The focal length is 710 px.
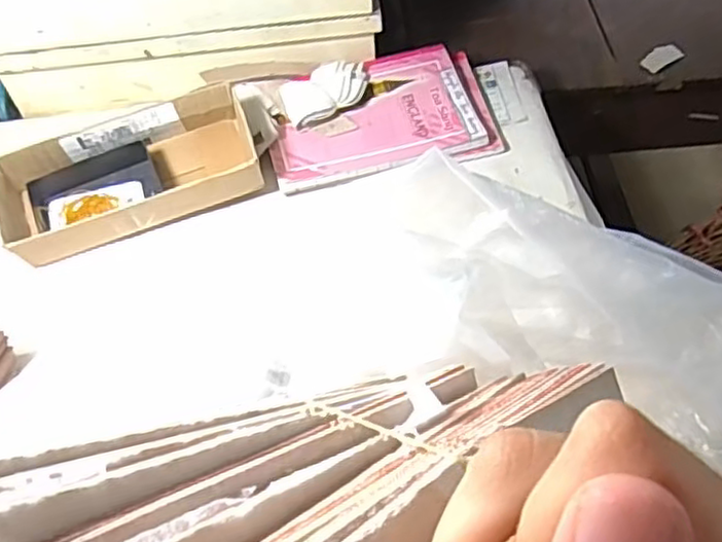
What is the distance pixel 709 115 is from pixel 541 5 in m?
0.308

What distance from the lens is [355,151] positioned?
83.2cm

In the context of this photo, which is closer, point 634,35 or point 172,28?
point 172,28

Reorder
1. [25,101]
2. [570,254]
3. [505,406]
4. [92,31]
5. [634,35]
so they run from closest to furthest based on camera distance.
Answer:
1. [505,406]
2. [570,254]
3. [92,31]
4. [25,101]
5. [634,35]

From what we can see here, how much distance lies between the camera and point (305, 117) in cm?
85.0

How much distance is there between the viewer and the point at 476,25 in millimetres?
1086

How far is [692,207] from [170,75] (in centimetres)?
147.8

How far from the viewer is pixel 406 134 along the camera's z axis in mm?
844

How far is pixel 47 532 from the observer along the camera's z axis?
16.0 centimetres

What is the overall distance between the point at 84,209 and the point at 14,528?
2.280ft

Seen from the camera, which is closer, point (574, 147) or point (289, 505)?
point (289, 505)

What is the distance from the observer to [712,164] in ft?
5.984

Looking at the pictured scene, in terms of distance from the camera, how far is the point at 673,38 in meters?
1.035

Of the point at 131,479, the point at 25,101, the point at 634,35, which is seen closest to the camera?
the point at 131,479

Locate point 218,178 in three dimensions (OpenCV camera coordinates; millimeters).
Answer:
(-153, -100, 767)

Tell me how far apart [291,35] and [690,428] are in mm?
701

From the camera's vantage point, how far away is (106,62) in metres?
0.862

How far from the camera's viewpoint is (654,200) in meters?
1.888

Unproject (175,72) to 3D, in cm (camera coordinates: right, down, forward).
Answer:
(-23.2, -24.8, 88.5)

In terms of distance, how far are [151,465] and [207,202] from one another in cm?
63.1

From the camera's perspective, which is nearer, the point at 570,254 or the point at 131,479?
the point at 131,479

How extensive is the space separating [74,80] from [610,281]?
2.628 feet

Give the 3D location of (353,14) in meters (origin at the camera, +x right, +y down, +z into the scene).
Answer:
(-0.009, -0.308, 0.847)
